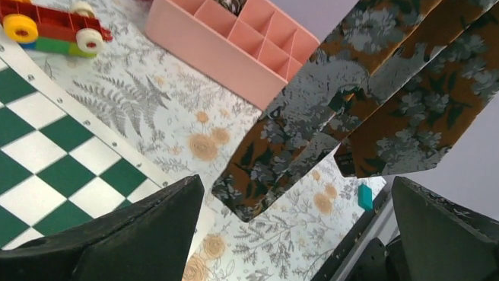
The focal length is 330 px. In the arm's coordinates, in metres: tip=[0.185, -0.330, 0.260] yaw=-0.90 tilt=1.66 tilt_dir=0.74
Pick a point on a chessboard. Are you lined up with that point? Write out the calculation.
Chessboard: at (61, 171)
Going straight down, the gripper lands: below the image
Gap right in the image ~ -0.108 m
Gap up in the image ~ 0.119 m
Image right, in the arm's axes = (cos(yaw), sin(yaw)) = (cos(-0.90), sin(-0.90)) = (0.622, -0.783)
Image up, in the arm's axes = (-sin(yaw), cos(yaw)) = (0.783, 0.622)
Move = gap right * image right + gap up * image up = -0.108 * (0.622, -0.783) + 0.119 * (0.783, 0.622) = (0.026, 0.159) m
Target = tip + move = (0.185, -0.330) + (0.026, 0.159) = (0.211, -0.171) m
Distance to move = sqrt(0.026**2 + 0.159**2) = 0.161 m
Lined up (within 0.02 m)? 0.161 >= 0.02, so no
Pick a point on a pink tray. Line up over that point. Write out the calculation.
Pink tray: at (251, 68)
Going straight down, the gripper lands: below the image
Gap right in the image ~ 0.038 m
Gap up in the image ~ 0.365 m
Image right, in the arm's axes = (cos(yaw), sin(yaw)) = (cos(-0.90), sin(-0.90)) = (0.622, -0.783)
Image up, in the arm's axes = (-sin(yaw), cos(yaw)) = (0.783, 0.622)
Move = gap right * image right + gap up * image up = 0.038 * (0.622, -0.783) + 0.365 * (0.783, 0.622) = (0.309, 0.197) m
Target = tip + move = (0.185, -0.330) + (0.309, 0.197) = (0.494, -0.133) m
Distance to move = sqrt(0.309**2 + 0.197**2) = 0.366 m
Lined up before moving (within 0.02 m)? 0.366 >= 0.02, so no
